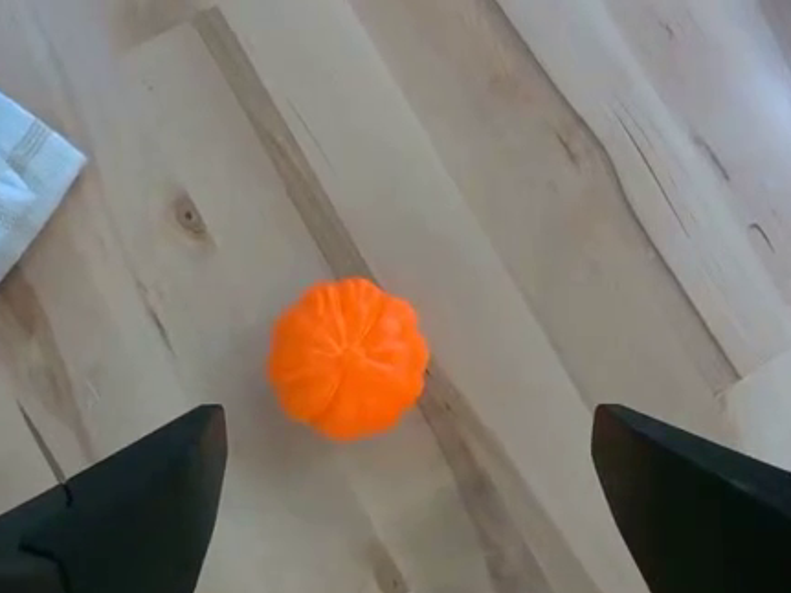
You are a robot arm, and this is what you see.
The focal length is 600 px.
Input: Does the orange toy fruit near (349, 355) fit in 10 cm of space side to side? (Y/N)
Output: Y
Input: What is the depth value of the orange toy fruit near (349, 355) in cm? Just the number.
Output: 17.8
